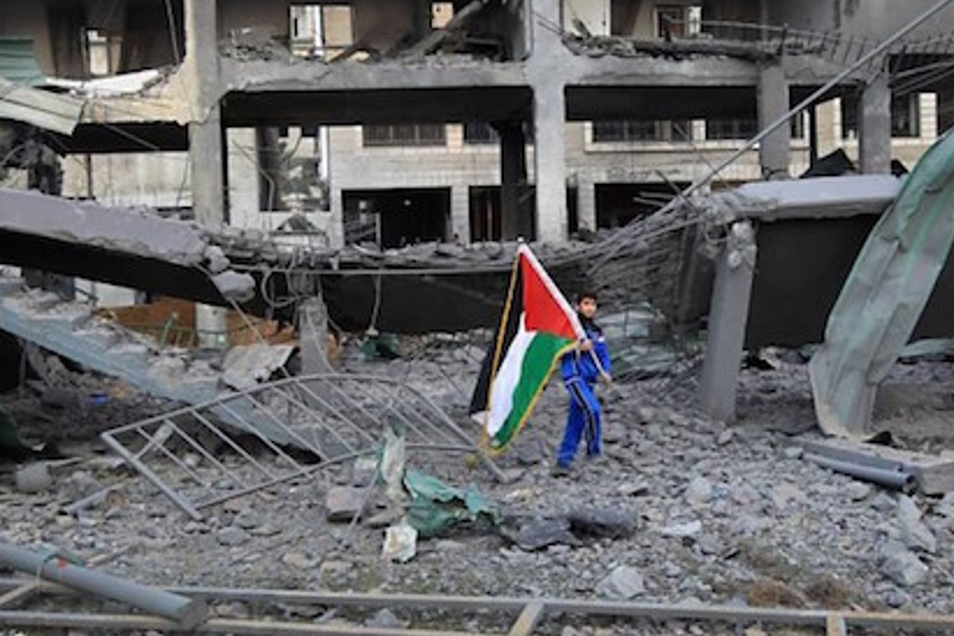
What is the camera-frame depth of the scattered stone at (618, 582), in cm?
637.9
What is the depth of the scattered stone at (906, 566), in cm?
659.0
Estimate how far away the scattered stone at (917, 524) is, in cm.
732.8
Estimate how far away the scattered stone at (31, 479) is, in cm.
957.0
